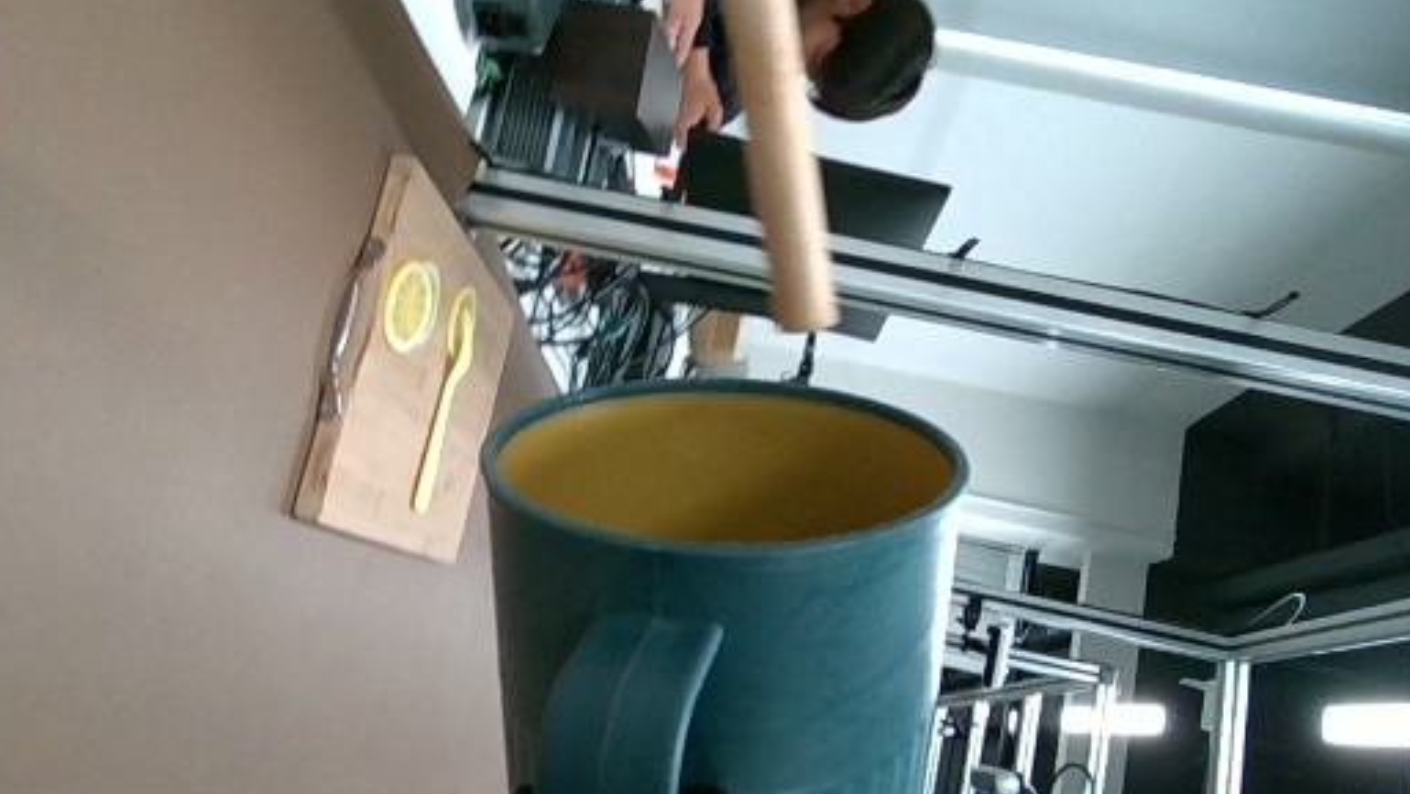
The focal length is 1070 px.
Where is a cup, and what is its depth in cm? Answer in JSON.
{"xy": [724, 553], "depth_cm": 13.2}
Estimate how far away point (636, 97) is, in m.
0.810
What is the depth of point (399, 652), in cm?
90.5
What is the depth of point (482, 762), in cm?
134.2
